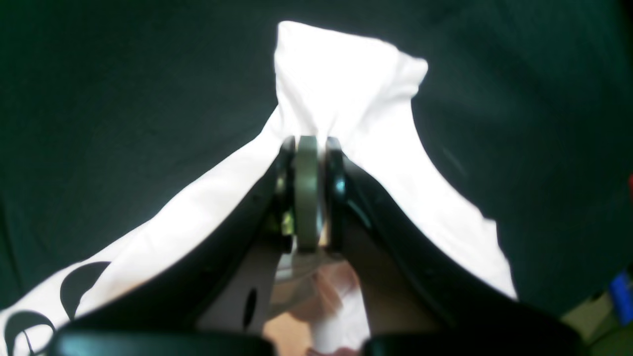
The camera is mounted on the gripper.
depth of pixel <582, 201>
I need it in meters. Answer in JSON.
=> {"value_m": 0.177}
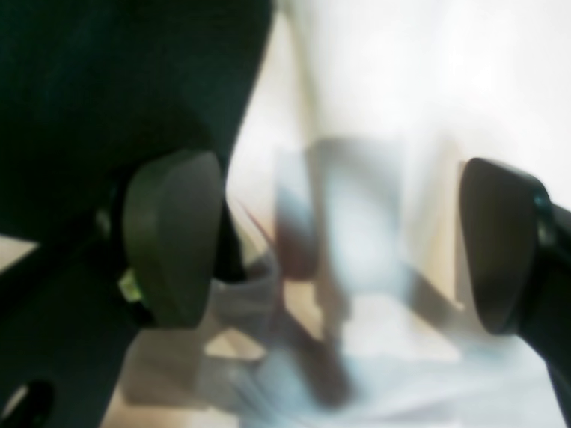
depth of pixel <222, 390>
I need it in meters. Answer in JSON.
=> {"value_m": 0.149}
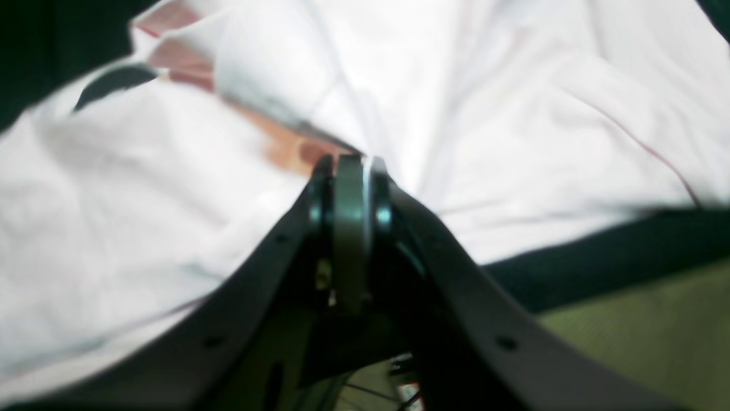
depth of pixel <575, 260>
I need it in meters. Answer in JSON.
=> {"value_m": 0.195}
